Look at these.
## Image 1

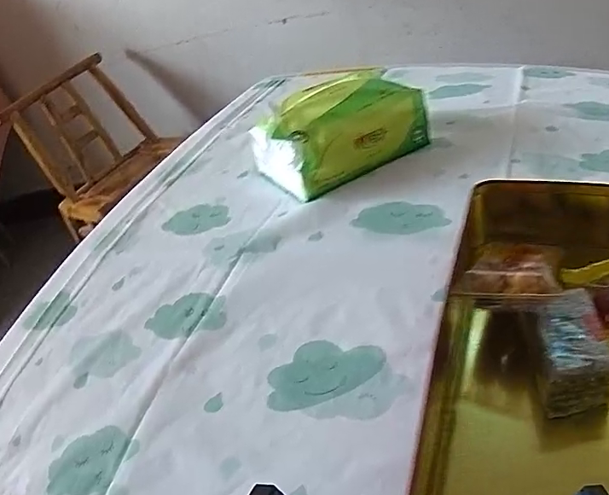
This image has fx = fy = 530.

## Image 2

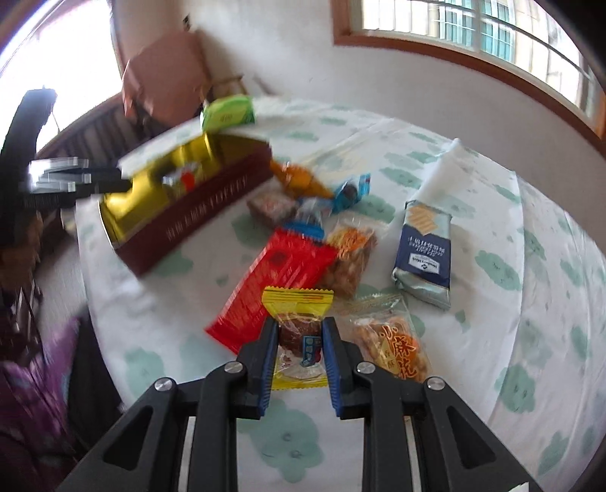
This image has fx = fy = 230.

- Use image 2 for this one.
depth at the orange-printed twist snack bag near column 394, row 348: 14.0 cm
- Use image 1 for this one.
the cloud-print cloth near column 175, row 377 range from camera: 31.2 cm
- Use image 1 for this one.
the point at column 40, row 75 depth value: 184.4 cm
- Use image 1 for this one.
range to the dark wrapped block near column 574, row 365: 20.5 cm
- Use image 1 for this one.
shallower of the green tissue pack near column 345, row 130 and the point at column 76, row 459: the point at column 76, row 459
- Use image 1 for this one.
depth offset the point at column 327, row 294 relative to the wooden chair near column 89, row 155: -125.6 cm
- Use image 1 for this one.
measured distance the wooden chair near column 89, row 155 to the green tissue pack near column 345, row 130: 139.0 cm
